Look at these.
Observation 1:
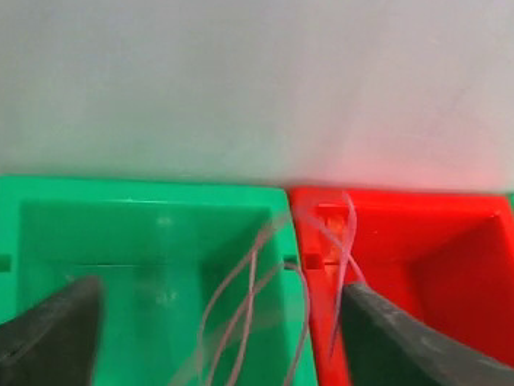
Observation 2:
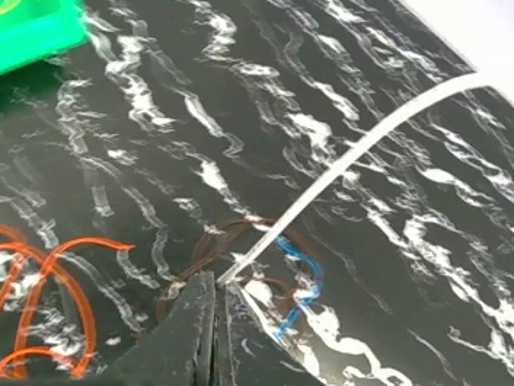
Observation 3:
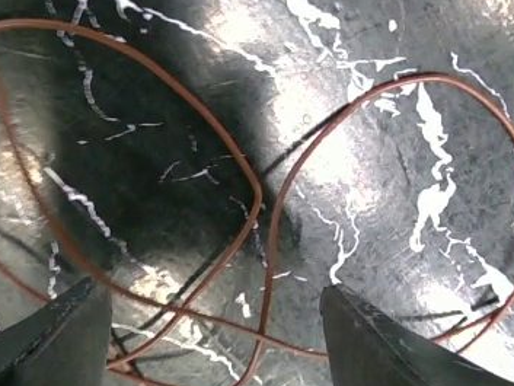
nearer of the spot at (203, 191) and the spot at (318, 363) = spot at (203, 191)
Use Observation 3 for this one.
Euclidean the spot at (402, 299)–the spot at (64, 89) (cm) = 12
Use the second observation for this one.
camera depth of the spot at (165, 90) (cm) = 53
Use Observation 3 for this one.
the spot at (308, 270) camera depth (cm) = 17
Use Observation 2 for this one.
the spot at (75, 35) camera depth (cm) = 49
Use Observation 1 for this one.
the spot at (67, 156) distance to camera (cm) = 21
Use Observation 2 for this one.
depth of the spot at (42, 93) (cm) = 49
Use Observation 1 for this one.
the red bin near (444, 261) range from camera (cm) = 32
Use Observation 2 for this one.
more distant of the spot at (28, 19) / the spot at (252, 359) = spot at (28, 19)
